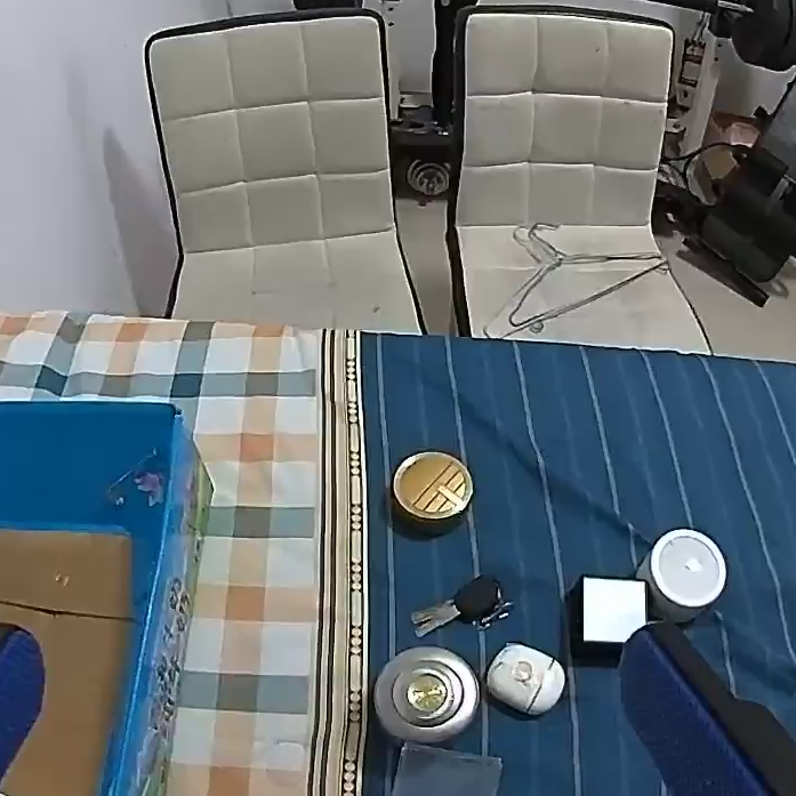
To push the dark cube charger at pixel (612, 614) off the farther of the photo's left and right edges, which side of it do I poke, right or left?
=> right
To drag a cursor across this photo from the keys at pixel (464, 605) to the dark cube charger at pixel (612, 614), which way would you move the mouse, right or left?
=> right
